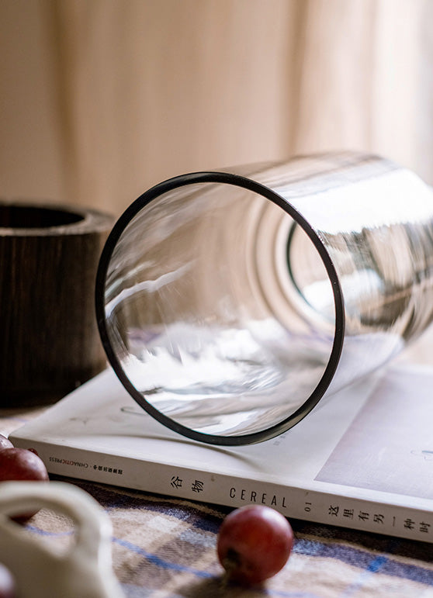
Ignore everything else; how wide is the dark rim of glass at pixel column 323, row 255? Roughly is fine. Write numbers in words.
Ninety-one millimetres
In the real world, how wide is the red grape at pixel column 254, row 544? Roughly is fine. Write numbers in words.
Twenty-one millimetres
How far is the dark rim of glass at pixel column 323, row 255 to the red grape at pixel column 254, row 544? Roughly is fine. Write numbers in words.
Ninety-three millimetres
